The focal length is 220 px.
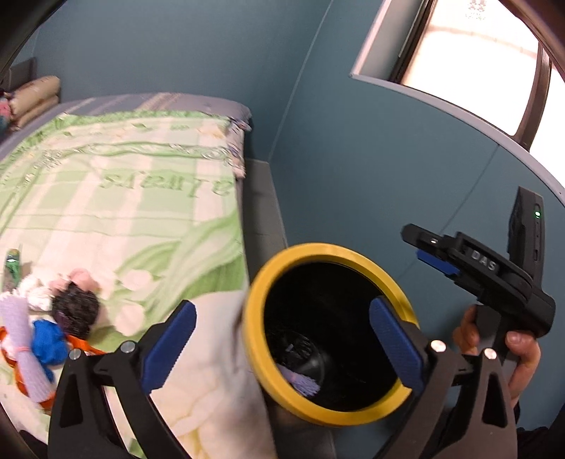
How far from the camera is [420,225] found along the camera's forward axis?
0.397m

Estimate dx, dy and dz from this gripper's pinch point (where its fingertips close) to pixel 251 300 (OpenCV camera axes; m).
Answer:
(-0.035, 0.033, 0.107)

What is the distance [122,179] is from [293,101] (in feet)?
4.322

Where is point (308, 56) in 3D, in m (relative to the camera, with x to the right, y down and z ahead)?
(0.185, -1.303, 1.121)

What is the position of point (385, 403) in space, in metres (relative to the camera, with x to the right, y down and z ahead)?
(0.123, 0.196, 0.184)

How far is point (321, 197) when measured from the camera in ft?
2.737

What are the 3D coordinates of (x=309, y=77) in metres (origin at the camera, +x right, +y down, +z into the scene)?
(0.169, -1.015, 1.067)

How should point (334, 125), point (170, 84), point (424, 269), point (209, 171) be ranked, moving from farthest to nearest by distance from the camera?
point (170, 84) → point (334, 125) → point (209, 171) → point (424, 269)

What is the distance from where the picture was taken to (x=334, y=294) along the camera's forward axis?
1.244 feet

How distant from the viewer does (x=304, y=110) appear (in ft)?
3.652

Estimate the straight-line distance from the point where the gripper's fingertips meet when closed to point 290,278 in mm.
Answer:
197

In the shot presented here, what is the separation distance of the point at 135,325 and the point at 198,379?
0.355 feet

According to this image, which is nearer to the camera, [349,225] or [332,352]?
[332,352]

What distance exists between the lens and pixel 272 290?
29.2 centimetres

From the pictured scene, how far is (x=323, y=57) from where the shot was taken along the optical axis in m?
0.896

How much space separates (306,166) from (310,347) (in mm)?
831

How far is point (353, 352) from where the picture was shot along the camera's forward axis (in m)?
0.373

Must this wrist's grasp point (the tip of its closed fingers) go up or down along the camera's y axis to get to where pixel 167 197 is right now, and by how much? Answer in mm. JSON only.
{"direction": "up", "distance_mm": 124}

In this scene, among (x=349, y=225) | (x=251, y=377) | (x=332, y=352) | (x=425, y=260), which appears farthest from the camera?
(x=349, y=225)

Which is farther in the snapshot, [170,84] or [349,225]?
[170,84]

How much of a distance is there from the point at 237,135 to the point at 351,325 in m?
0.811

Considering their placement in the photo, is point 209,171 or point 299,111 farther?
point 299,111

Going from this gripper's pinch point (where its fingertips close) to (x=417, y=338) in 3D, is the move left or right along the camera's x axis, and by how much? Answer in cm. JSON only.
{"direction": "right", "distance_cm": 5.7}

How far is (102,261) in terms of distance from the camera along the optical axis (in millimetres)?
262

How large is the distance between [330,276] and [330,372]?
229mm

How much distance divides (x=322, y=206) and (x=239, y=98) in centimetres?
113.7

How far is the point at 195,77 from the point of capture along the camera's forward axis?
1.132m
